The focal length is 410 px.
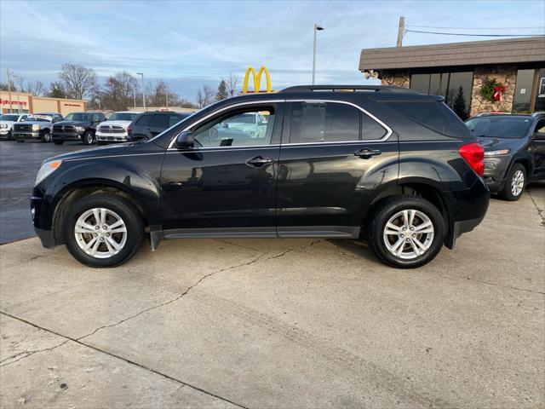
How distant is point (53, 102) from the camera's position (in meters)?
72.4

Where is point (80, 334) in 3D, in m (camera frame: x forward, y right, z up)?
(3.08, -1.44, -0.98)

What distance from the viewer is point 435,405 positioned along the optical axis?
238 centimetres

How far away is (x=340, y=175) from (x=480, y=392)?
2.30m

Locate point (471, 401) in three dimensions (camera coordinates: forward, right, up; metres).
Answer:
(2.41, 1.17, -1.16)

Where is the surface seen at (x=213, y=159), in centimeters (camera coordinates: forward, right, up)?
(419, -60, 46)

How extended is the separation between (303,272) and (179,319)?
1.48 m

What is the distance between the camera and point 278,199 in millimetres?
4227

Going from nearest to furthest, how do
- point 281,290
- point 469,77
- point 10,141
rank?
point 281,290, point 469,77, point 10,141

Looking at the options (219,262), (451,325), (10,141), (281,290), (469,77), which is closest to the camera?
(451,325)

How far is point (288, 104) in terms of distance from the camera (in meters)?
4.30

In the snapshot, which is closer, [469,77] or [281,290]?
[281,290]

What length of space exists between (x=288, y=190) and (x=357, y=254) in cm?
131

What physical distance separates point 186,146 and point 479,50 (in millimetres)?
14599

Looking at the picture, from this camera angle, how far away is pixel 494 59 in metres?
14.8

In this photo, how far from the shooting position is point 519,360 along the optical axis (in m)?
2.81

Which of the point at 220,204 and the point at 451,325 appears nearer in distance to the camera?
the point at 451,325

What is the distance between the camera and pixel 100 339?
3.02m

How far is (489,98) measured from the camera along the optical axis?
15.6 meters

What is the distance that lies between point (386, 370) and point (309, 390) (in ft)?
1.85

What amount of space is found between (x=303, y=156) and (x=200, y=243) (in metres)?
1.86

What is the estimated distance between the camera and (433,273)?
171 inches

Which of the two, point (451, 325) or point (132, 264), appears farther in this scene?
point (132, 264)
